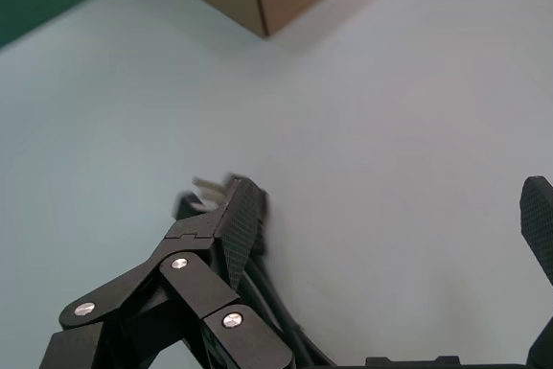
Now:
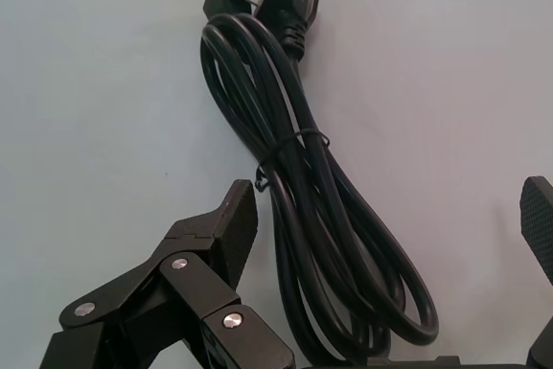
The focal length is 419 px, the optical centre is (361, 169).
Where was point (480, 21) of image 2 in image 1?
[396, 190]
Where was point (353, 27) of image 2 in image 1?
[300, 213]
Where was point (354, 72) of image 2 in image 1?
[308, 253]
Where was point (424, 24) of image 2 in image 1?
[354, 200]
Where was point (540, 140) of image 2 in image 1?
[459, 282]
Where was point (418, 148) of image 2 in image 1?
[371, 309]
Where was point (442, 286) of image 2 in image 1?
out of view
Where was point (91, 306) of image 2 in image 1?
on the gripper
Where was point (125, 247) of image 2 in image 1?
out of view
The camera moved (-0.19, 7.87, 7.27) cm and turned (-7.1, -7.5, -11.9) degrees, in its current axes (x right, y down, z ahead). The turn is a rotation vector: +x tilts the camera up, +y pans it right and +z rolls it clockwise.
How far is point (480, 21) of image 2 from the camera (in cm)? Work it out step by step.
Same point in image 1: (396, 190)
Lens distortion: small
With the camera's turn undone = (396, 190) rotated by (7.1, 7.5, 11.9) degrees = (452, 151)
Parallax in y = 151 - 21 = 130 px
Pixels from centre = 151 - 169 = -18 px
Depth = (focal length · move down - pixels from centre · move ahead) / parallax = (419 · 7.87 - (-18) · 7.27) / 130 = (3297.53 - (-130.86)) / 130 = 3428.39 / 130 = 26.4 cm
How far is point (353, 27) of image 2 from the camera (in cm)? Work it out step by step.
Same point in image 1: (300, 213)
Lens distortion: small
With the camera's turn undone = (300, 213) rotated by (7.1, 7.5, 11.9) degrees = (353, 153)
Parallax in y = 153 - 27 = 126 px
Pixels from centre = 153 - 169 = -16 px
Depth = (focal length · move down - pixels from centre · move ahead) / parallax = (419 · 7.87 - (-16) · 7.27) / 126 = (3297.53 - (-116.32)) / 126 = 3413.85 / 126 = 27.1 cm
